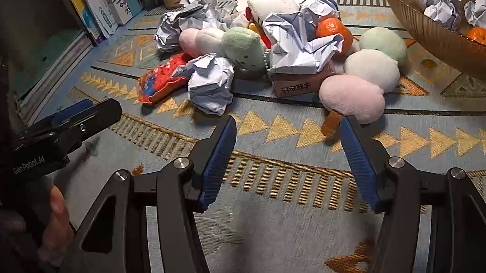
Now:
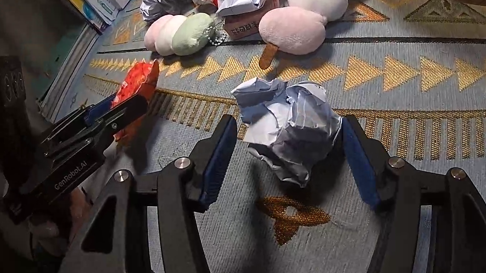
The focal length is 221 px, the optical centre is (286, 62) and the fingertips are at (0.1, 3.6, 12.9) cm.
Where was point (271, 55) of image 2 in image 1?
[336, 123]
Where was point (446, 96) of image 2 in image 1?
[475, 159]
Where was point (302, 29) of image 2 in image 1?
[368, 101]
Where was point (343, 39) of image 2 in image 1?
[393, 111]
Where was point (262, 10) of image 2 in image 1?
[320, 73]
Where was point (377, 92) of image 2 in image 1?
[426, 158]
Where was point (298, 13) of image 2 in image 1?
[362, 85]
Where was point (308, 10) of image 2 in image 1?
[368, 81]
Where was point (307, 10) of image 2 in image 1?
[367, 81]
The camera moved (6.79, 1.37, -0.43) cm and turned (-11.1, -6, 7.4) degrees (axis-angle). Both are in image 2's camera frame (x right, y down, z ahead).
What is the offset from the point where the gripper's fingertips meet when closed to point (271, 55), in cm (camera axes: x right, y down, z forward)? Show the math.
Same point in image 1: (336, 123)
Lens distortion: small
With the camera's turn undone = (336, 123) rotated by (11.1, 6, -7.4) degrees = (364, 72)
Disparity in x = 364 - 271 = 93 px
Pixels from centre = 364 - 286 = 78 px
Depth = (focal length · move right - pixels from centre · move ahead) / disparity = (221 · 6.79 - 78 · (-0.43)) / 93 = (1500.59 - (-33.54)) / 93 = 1534.13 / 93 = 16.5 cm
Right of the camera = (x - centre x) · depth / focal length = (271 - 286) · 16.5 / 221 = -1.1 cm
Down from the camera = (y - centre y) · depth / focal length = (55 - 62) · 16.5 / 221 = -0.5 cm
From the fingertips = (right, down, depth) - fingertips = (-1.1, -0.5, 16.5) - (0.1, 3.6, 12.9) = (-1.2, -4.1, 3.6) cm
If I closed now, would that point be between the fingertips? no
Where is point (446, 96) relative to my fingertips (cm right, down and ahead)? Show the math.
Same point in image 1: (475, 159)
Lens distortion: too large to triangulate
Depth by eye ≈ 11.2 cm
Right of the camera ≈ 10.2 cm
Down from the camera ≈ 2.2 cm
From the fingertips = (right, down, depth) - fingertips = (10.2, 2.2, 11.2) - (0.1, 3.6, 12.9) = (10.1, -1.4, -1.7) cm
If I closed now, would that point be between the fingertips? no
